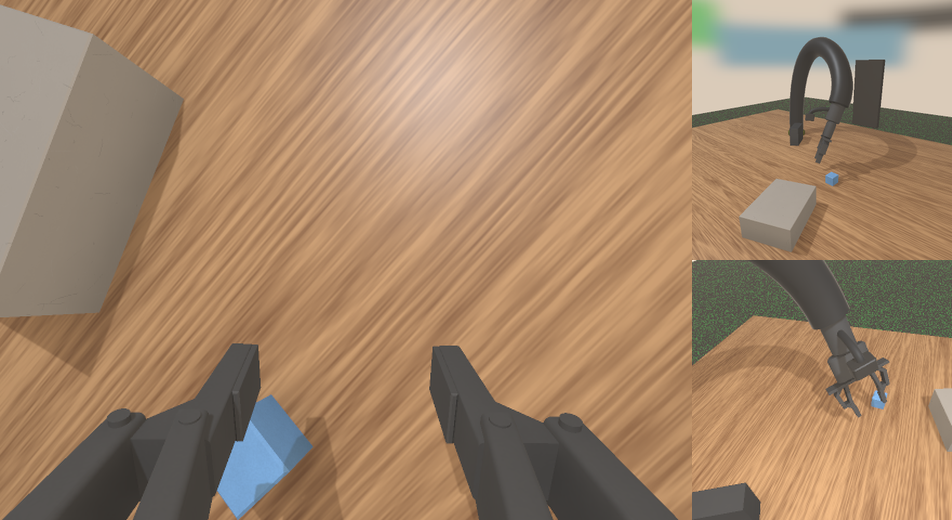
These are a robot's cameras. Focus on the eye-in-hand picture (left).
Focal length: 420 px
The scene depth at the spot at (616, 353) is 16 cm.
The depth of the block at (262, 457) is 16 cm.
By my estimate, the spot at (132, 129) is 19 cm from the camera.
In the comparison between the spot at (644, 216) and the spot at (378, 39), the closer to the camera is the spot at (644, 216).
Seen from the camera, the spot at (467, 268) lies at a depth of 17 cm.
